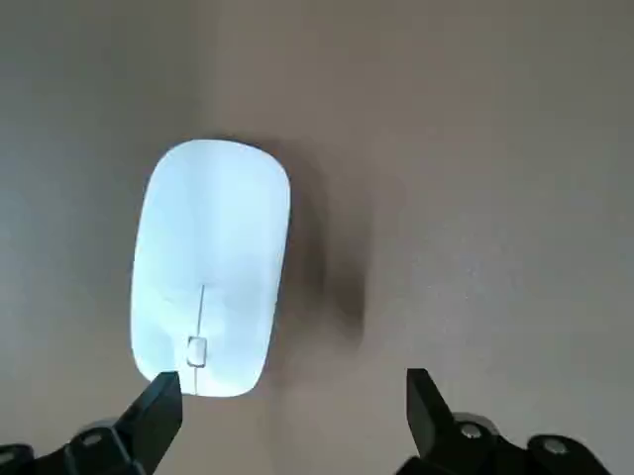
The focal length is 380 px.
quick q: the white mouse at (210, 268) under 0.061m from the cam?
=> no
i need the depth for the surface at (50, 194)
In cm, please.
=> 16.1cm
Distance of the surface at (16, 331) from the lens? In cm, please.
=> 16.8cm
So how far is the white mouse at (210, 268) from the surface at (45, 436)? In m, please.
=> 0.119m
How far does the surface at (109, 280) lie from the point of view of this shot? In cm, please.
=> 16.8cm
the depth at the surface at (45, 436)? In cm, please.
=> 17.6cm
